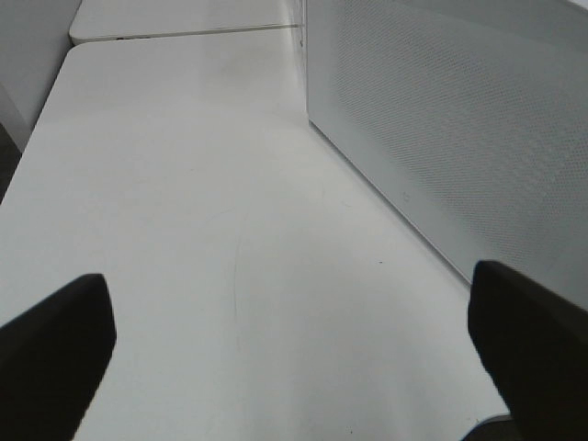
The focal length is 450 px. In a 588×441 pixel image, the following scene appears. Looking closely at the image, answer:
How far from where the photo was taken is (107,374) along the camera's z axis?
35.7cm

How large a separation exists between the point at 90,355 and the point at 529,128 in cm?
25.9

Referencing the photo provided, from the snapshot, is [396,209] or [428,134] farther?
[396,209]

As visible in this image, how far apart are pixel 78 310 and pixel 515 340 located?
98 millimetres

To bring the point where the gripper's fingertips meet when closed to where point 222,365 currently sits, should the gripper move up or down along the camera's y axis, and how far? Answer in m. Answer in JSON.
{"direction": "down", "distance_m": 0.098}

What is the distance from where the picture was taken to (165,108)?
57.6cm

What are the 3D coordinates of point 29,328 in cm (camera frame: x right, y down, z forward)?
(-5.1, 2.5, 9.0)

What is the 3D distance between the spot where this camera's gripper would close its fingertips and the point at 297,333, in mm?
263

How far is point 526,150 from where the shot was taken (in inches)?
10.90

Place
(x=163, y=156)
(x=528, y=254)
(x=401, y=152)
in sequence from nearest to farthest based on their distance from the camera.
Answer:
(x=528, y=254), (x=401, y=152), (x=163, y=156)

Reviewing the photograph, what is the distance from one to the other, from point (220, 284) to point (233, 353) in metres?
0.07

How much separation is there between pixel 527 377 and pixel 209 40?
0.67 meters

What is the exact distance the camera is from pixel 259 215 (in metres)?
0.46

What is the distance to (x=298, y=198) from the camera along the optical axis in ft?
1.54

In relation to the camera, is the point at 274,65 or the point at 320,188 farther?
the point at 274,65

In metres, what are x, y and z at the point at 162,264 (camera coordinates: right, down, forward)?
(-0.121, 0.059, 0.423)

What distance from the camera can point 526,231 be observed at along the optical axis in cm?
30.2

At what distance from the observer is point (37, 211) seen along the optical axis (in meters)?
0.47

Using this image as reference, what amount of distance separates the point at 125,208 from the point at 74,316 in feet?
1.27

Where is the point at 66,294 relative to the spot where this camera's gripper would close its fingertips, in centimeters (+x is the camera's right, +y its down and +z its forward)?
(-5.1, -1.0, -1.7)

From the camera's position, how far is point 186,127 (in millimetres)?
551

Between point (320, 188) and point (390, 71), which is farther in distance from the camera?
point (320, 188)

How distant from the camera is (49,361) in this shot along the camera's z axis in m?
0.09

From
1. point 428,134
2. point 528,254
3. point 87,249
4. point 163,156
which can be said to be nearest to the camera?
point 528,254

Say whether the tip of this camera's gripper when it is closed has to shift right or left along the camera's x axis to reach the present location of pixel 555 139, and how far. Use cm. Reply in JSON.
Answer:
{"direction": "right", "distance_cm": 14.7}

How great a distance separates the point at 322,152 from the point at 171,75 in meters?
0.26

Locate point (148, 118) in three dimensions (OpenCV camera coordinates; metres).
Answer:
(-0.179, -0.102, 0.565)
